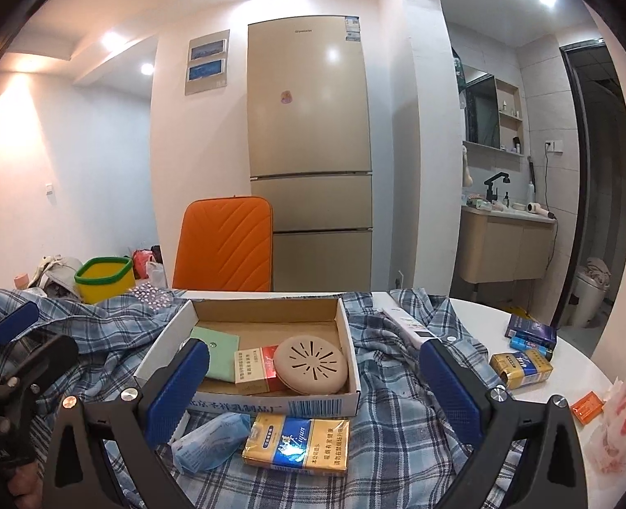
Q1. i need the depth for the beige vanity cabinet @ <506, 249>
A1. It's roughly 112.3 centimetres from the lens.

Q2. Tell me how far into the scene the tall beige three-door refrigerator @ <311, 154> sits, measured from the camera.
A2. Close to 98.8 centimetres.

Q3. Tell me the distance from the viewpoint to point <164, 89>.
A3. It's roughly 130.7 centimetres from the lens.

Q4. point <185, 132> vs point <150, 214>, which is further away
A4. Farther: point <150, 214>

